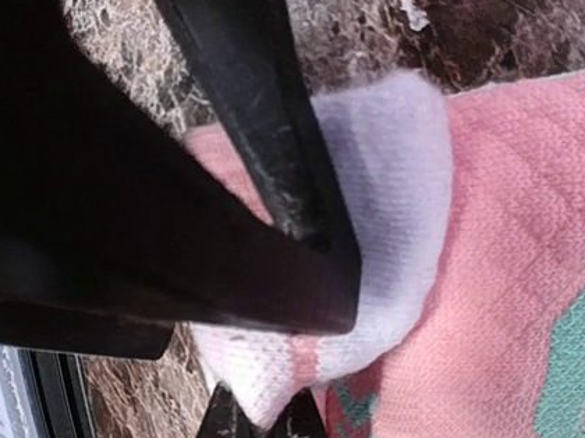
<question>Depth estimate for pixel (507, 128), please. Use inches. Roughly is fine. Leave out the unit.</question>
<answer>3</answer>
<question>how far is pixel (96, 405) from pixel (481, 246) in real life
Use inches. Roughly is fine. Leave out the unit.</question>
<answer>6</answer>
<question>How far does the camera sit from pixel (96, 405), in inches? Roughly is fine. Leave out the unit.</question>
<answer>7</answer>
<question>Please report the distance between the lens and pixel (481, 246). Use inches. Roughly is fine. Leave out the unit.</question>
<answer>3</answer>
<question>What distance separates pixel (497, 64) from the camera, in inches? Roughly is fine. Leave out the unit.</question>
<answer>3</answer>
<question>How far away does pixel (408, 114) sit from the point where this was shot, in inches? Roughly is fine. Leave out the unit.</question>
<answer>3</answer>
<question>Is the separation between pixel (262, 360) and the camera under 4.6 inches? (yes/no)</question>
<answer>Yes.</answer>
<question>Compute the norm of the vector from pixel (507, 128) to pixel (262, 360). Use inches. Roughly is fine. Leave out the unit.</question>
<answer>2</answer>
